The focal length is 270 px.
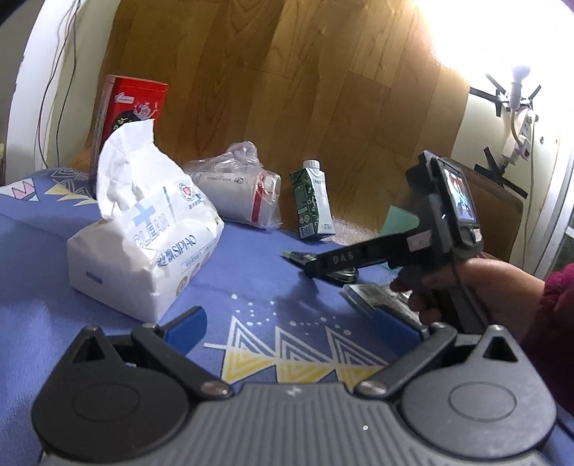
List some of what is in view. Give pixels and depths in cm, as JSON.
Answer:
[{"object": "blue patterned cloth", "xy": [250, 280], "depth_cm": 26.2}]

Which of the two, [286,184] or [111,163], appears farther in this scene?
[286,184]

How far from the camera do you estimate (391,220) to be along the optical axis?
429 millimetres

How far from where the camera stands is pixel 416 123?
444 mm

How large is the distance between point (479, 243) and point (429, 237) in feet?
0.184

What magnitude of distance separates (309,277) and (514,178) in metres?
0.614

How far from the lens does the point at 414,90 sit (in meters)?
0.416

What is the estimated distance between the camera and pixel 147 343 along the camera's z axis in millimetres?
77

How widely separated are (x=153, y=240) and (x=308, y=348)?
13.9cm

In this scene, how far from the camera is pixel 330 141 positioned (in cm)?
46.0

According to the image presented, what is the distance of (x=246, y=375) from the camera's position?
15.6cm

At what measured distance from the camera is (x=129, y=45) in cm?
33.6

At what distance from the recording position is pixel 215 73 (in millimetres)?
395

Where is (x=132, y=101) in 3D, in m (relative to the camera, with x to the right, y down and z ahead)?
(-0.223, -0.200, 0.280)

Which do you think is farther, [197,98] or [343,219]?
[343,219]

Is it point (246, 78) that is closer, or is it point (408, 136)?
point (246, 78)

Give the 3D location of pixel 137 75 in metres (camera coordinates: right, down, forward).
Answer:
(-0.302, -0.329, 0.369)

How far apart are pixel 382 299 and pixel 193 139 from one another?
0.418 metres
